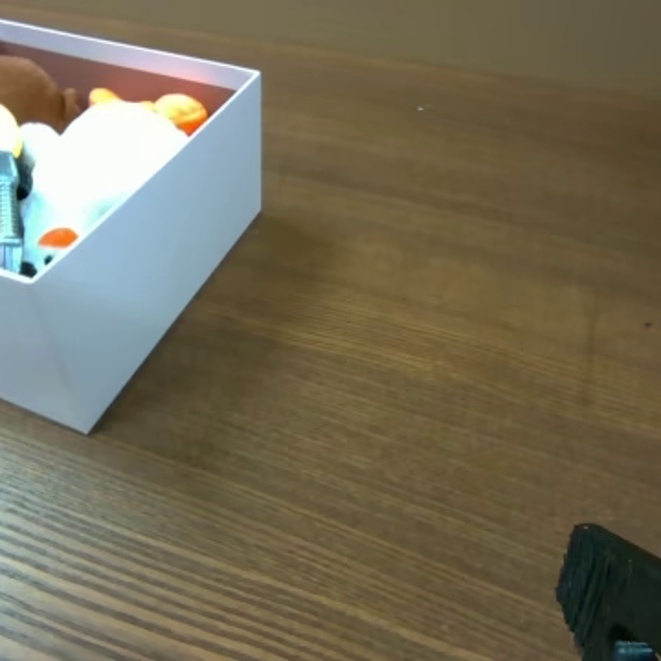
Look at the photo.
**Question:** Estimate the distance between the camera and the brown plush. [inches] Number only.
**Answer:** 13.0

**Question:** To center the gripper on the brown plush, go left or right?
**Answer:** left

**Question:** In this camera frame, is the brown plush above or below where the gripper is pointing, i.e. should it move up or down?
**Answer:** up

